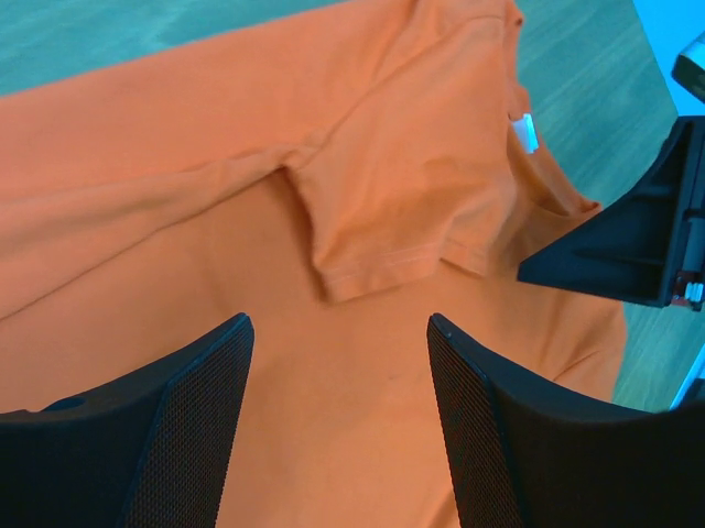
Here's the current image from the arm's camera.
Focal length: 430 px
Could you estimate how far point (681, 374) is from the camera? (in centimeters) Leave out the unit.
43.0
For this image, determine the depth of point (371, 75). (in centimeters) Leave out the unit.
26.8
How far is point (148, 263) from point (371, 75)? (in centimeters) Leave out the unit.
17.3
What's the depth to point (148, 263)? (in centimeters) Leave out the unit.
20.4
